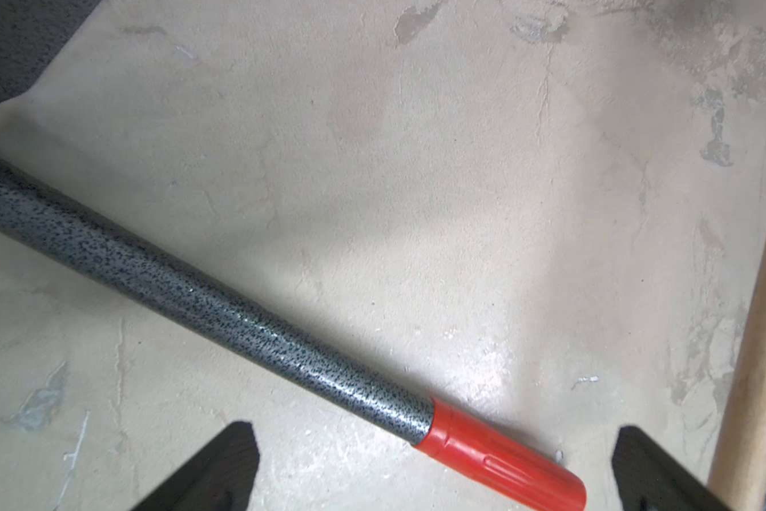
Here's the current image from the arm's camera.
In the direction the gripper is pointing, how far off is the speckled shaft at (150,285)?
Approximately 65 millimeters.
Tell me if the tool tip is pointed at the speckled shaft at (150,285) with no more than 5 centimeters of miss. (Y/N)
N.
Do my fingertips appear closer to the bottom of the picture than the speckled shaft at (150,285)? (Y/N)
Y.
